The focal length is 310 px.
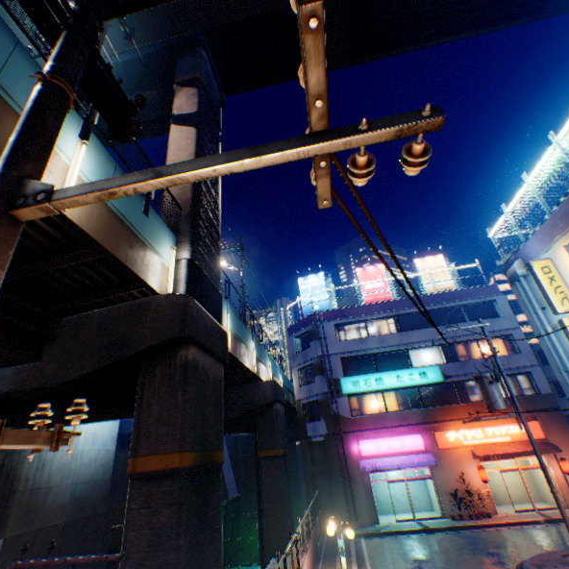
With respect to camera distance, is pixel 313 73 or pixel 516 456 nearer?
pixel 313 73

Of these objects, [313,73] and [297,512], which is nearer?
[313,73]

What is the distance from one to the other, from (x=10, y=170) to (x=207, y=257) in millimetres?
10168

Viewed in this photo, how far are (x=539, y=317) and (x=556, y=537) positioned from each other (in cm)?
1121

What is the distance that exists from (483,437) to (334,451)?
10499 mm

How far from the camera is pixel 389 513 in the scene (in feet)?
76.5

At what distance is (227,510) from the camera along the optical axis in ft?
127

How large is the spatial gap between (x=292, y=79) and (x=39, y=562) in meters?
23.7

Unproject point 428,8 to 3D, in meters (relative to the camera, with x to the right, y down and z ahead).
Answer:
(8.07, -15.56, 17.41)

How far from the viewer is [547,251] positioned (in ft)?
46.1

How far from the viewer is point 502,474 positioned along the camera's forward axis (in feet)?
76.8

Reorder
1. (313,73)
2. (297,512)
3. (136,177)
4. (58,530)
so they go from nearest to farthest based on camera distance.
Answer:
(313,73) → (136,177) → (58,530) → (297,512)

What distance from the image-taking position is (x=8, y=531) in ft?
39.1

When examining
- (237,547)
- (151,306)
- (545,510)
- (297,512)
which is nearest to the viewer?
(151,306)

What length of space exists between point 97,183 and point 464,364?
91.7 ft

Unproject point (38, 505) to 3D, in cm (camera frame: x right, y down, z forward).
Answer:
(-1073, 962, 1328)

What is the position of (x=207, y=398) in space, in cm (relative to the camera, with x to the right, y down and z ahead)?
(-237, 348, 937)

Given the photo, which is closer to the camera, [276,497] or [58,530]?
[58,530]

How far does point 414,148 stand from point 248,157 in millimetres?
836

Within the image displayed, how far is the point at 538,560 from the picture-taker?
12.6m

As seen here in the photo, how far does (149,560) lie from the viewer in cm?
669

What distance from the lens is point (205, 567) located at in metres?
7.67

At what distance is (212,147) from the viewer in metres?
15.4
